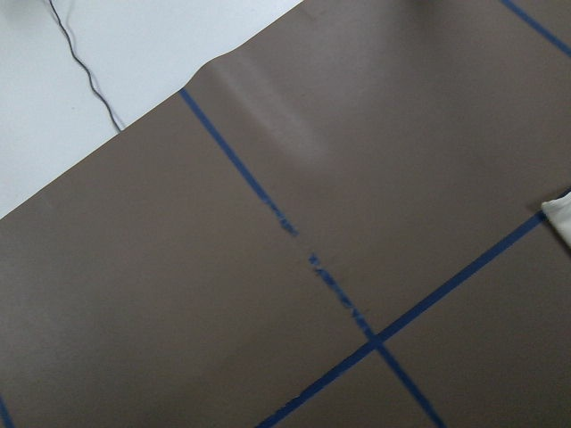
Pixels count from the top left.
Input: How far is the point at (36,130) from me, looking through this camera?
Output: about 702 mm
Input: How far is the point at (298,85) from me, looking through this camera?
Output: about 534 mm
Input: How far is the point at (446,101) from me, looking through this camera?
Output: about 496 mm
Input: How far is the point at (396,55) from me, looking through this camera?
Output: about 523 mm
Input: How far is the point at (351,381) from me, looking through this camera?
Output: about 432 mm
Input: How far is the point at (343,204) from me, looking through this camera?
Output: about 483 mm
